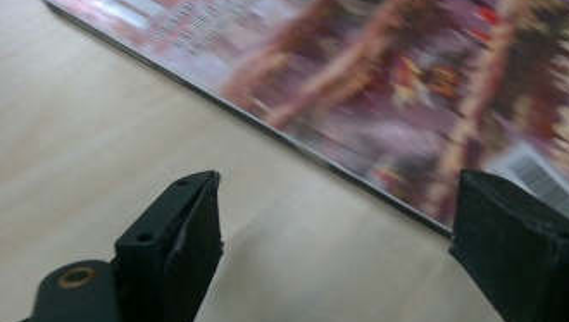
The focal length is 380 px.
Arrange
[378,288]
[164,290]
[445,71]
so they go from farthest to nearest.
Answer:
[445,71] > [378,288] > [164,290]

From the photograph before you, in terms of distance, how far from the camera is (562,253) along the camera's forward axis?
60mm

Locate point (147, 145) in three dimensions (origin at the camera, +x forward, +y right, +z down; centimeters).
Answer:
(13.8, -4.9, -0.6)

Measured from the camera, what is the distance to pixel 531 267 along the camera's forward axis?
0.065 metres

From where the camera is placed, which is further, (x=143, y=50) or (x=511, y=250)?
(x=143, y=50)

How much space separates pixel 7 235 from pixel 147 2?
0.106 metres

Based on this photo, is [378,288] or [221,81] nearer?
[378,288]

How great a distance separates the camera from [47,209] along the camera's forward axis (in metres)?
0.130

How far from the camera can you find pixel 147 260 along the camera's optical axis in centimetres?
6.5

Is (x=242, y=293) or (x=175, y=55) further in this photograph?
(x=175, y=55)

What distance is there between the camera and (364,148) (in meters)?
0.123

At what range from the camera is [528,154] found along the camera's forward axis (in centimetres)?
11.7

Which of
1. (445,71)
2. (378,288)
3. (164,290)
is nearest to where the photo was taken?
(164,290)

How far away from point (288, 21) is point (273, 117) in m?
0.046

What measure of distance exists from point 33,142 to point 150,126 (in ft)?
0.141

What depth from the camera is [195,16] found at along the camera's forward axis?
0.523 feet

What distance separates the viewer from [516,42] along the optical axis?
139mm

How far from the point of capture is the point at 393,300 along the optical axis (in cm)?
10.7

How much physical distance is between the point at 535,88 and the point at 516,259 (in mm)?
87

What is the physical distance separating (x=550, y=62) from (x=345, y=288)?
4.43 inches

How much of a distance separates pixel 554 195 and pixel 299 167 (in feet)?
0.267

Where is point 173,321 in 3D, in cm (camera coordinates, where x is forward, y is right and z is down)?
(6.9, -2.0, 2.9)

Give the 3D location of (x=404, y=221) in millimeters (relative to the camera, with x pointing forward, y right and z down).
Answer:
(117, 39, 19)
